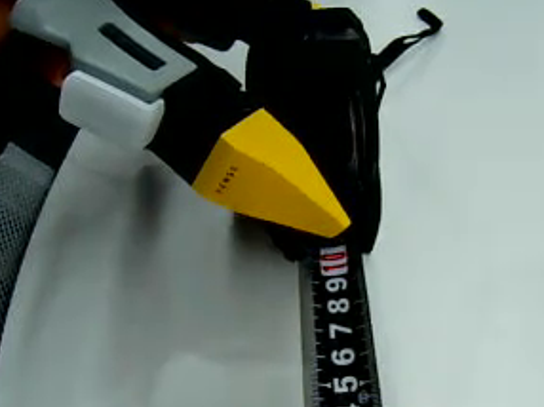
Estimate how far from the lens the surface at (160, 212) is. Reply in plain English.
About 8.5 inches.
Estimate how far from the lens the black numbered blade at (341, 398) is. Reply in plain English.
About 4.3 inches.
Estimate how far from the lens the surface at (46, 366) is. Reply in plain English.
About 6.8 inches.
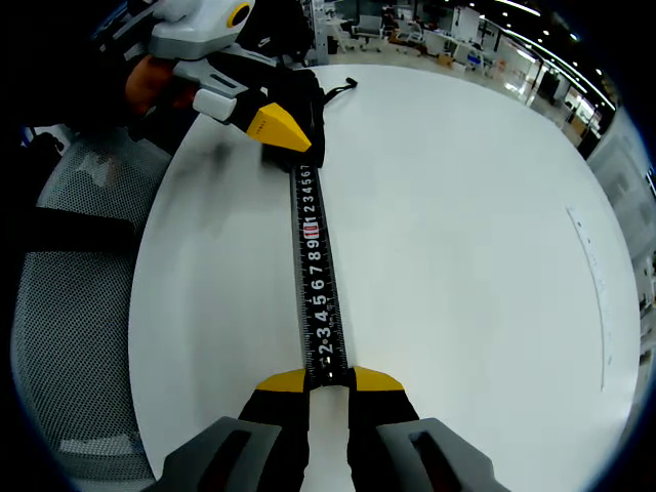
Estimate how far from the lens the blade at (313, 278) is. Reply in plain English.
About 5.0 inches.
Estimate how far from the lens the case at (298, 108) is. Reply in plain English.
About 6.0 inches.
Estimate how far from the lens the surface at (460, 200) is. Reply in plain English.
About 6.7 inches.
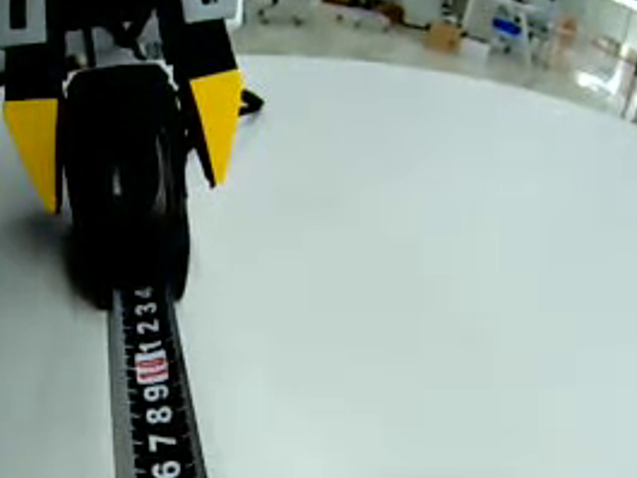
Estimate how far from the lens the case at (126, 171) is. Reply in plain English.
About 7.2 inches.
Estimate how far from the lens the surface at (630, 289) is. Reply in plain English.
About 10.9 inches.
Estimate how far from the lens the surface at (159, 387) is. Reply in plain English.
About 5.9 inches.
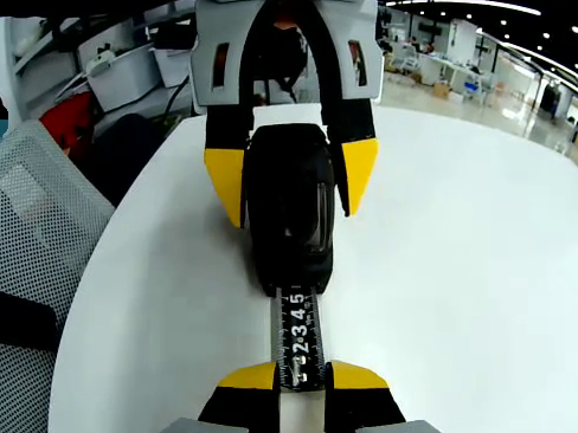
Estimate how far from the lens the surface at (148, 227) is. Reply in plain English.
About 8.3 inches.
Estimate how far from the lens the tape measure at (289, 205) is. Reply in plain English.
About 4.7 inches.
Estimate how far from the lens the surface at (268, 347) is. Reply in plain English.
About 5.1 inches.
